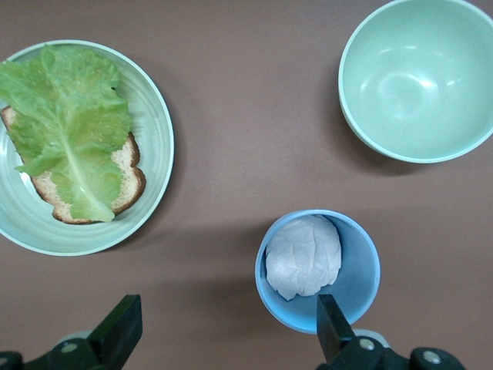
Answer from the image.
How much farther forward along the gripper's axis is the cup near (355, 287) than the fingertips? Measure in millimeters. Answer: 48 mm
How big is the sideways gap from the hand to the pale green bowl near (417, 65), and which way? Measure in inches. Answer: right 6.5 in
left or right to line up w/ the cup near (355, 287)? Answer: right
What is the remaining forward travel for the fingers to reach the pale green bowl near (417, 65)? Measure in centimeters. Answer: 12.2 cm
